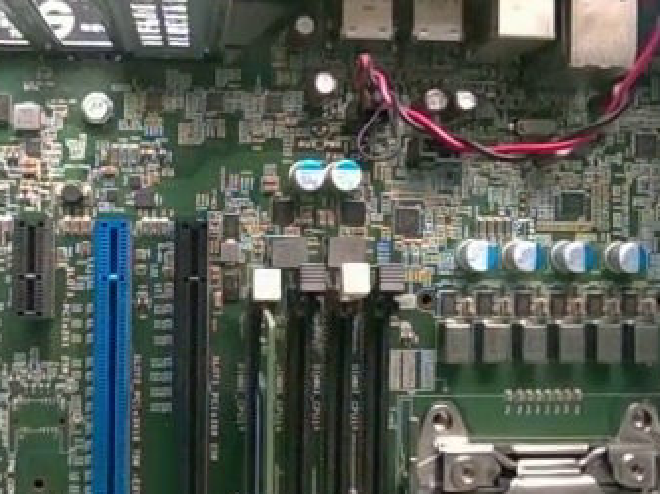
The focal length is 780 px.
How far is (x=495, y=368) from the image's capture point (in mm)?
222

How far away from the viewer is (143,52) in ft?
0.651

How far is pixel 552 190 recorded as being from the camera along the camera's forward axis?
224 millimetres

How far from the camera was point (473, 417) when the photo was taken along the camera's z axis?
0.221 meters

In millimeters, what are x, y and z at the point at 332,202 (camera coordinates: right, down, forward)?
(0, -12, 213)

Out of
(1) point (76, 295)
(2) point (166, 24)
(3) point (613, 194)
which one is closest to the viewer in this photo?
(2) point (166, 24)

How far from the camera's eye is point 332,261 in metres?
0.207

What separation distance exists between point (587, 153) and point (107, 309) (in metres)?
0.138

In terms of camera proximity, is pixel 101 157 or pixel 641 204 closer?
pixel 101 157

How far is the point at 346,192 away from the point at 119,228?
6.2 cm

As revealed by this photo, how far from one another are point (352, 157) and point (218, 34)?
51 millimetres

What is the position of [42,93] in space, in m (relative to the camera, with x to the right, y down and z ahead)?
(-0.077, -0.041, 0.200)

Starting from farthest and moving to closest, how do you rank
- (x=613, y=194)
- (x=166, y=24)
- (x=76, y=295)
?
(x=613, y=194) → (x=76, y=295) → (x=166, y=24)

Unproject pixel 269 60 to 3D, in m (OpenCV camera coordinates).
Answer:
(-0.017, -0.051, 0.210)

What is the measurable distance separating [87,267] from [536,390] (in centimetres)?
12.8

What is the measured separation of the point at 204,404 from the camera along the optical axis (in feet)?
0.670

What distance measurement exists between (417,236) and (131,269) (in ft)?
0.256

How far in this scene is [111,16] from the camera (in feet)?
0.537

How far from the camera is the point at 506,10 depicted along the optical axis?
19.1 cm

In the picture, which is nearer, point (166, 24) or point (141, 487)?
point (166, 24)

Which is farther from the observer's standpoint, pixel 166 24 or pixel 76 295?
pixel 76 295

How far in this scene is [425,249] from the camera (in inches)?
8.58

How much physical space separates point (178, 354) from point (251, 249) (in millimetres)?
34
